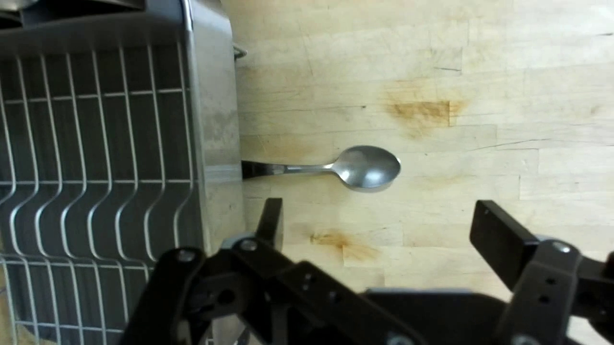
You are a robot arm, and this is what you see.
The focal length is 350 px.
The z-distance from the camera to the spot at (x=114, y=332) is 378 mm.
The spot at (x=94, y=170) appears at a camera distance of 358 mm.
In this photo, of the spot at (x=501, y=219) and the spot at (x=132, y=285), the more distant one is the spot at (x=132, y=285).
Between the spot at (x=64, y=102) and the spot at (x=475, y=323), the one that lies farther from the camera is the spot at (x=64, y=102).
